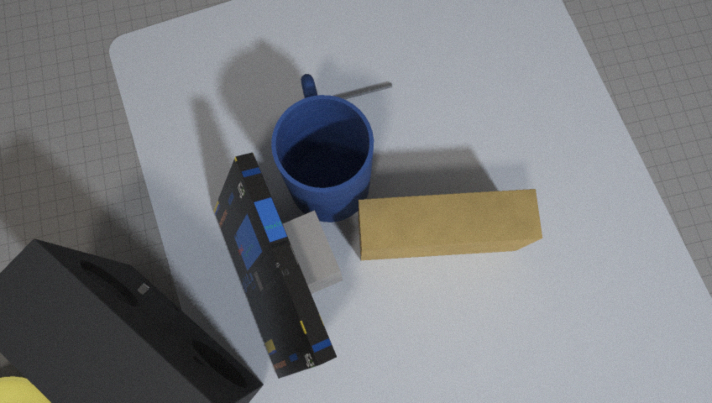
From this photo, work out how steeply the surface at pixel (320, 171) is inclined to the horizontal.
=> 0 degrees
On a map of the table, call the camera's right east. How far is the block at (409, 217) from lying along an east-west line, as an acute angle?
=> 4 degrees
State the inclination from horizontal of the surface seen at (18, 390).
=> 45 degrees
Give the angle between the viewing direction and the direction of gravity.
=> 13 degrees
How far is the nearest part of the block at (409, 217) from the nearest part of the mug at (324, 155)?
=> 5 mm
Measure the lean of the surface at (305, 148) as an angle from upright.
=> 0 degrees
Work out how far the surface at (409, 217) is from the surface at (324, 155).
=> 117 mm
